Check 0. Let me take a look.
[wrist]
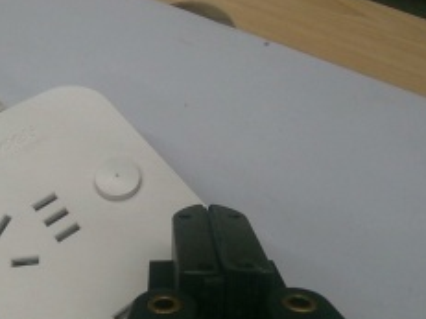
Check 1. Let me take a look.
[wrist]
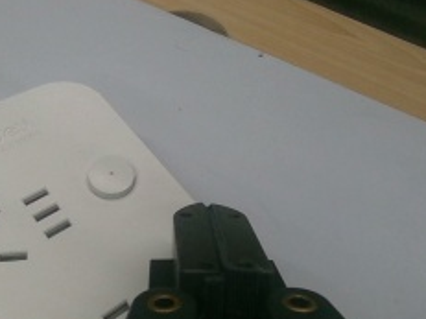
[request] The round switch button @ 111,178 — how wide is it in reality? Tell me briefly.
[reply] Best guess: 14 millimetres.
